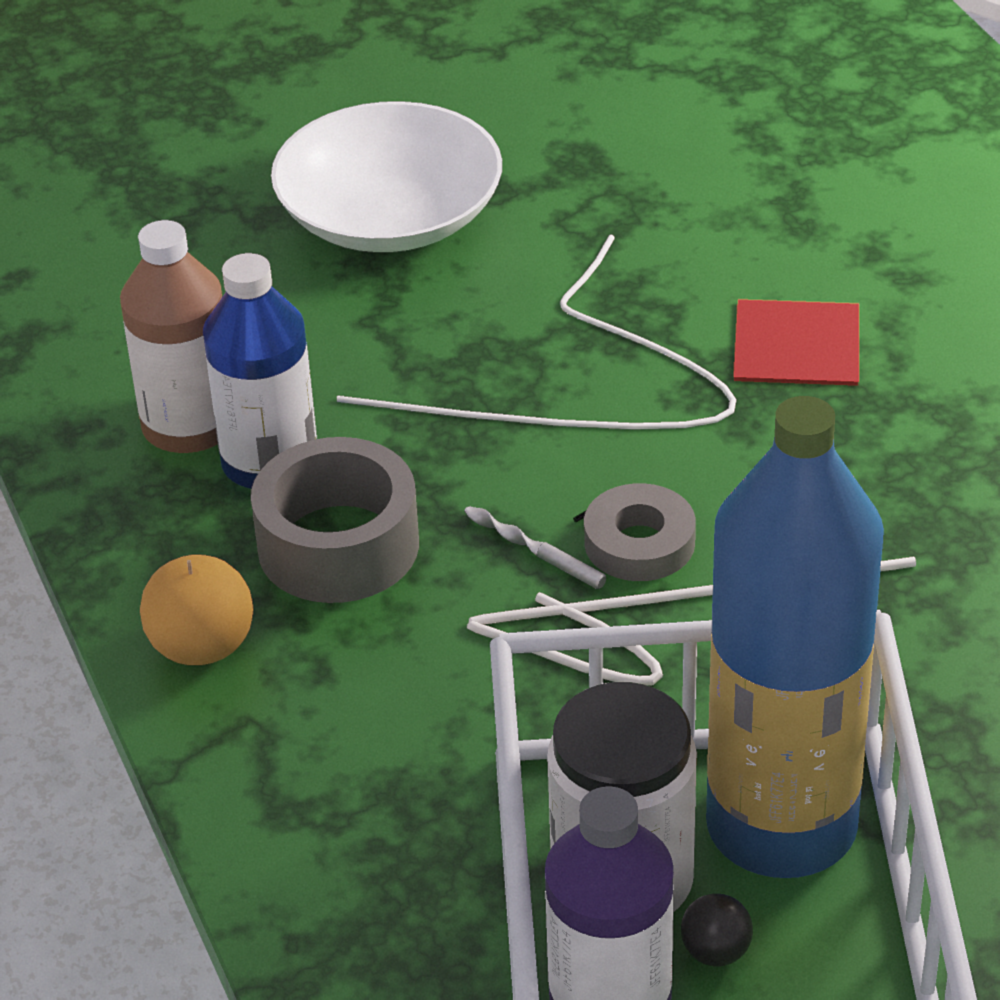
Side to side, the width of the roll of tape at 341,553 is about 0.1 m.
